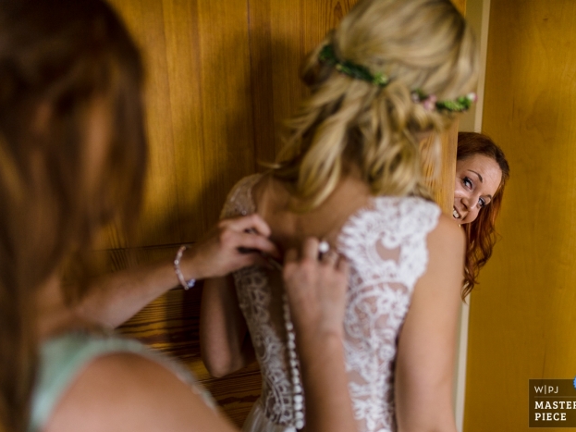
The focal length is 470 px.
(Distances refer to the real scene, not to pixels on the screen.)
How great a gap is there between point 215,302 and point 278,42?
22.7 inches

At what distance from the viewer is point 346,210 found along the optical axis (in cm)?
74

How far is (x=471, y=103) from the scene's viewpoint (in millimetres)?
765

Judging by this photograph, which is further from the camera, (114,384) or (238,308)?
(238,308)

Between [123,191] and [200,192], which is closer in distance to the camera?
[123,191]

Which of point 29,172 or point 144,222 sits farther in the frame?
point 144,222

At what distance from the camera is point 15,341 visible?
1.34 feet

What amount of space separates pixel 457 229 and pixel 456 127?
0.50 meters

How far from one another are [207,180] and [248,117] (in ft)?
0.55

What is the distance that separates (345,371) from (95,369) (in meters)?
0.39

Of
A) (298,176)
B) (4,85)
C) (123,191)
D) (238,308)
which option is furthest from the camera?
(238,308)

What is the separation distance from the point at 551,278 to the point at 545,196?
0.31 metres

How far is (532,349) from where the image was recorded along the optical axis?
193 centimetres

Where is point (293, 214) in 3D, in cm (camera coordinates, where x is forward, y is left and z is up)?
(78, -1, 0)

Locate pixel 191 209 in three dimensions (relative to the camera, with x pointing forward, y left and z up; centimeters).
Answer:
(105, 22, 1)

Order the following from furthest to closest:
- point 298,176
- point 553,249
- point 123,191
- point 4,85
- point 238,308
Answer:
1. point 553,249
2. point 238,308
3. point 298,176
4. point 123,191
5. point 4,85

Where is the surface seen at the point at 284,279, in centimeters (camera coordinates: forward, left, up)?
(71, 1, -10)

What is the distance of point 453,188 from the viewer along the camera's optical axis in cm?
125

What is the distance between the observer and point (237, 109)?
102 centimetres

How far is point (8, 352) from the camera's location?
1.33 feet

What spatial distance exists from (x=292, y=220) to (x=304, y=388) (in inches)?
10.5

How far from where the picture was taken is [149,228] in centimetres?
103

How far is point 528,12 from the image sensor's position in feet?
5.71
